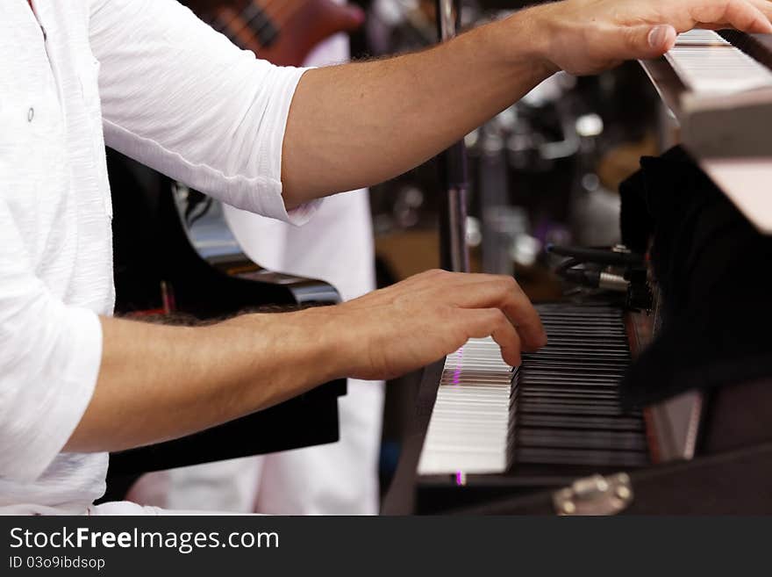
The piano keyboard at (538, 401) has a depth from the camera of 1.3 m.
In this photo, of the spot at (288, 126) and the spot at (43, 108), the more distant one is the spot at (288, 126).
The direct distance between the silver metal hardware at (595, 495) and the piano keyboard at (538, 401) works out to 0.2 m.
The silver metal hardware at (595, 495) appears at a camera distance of 1.1 m.
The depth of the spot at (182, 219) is 1.8 m.
